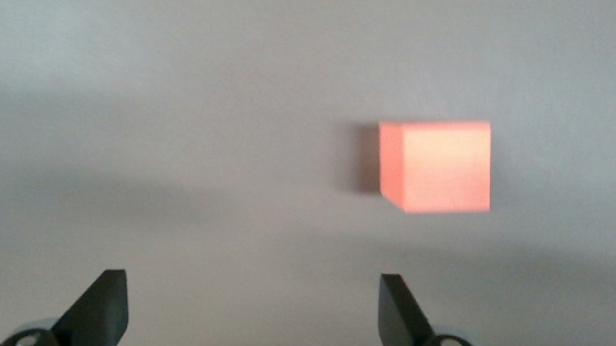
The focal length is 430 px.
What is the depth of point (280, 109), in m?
0.350
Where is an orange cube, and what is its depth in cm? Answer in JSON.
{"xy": [436, 164], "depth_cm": 29.5}
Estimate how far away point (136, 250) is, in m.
0.353
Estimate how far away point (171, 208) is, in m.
0.352
